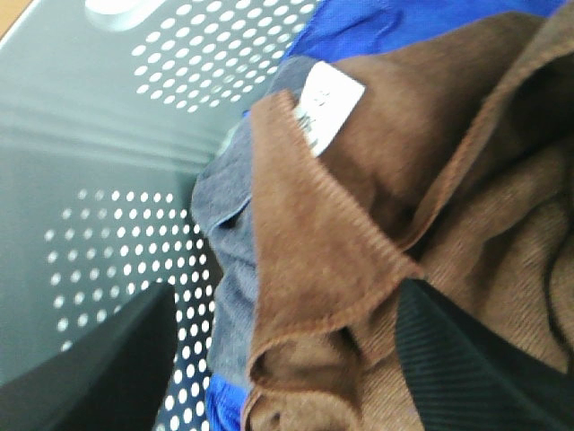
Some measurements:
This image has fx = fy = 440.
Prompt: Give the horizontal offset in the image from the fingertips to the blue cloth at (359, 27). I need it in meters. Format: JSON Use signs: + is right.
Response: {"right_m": 0.043}

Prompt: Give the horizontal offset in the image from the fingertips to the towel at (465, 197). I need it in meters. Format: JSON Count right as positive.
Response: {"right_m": 0.064}

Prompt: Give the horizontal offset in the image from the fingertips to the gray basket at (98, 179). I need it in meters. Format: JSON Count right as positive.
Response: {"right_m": -0.099}

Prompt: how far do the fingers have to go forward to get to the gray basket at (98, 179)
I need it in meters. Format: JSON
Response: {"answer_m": 0.128}

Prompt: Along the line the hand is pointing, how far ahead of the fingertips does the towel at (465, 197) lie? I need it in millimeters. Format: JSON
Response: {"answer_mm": 43}

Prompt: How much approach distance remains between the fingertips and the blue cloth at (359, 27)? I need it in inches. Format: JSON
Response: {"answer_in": 6.2}

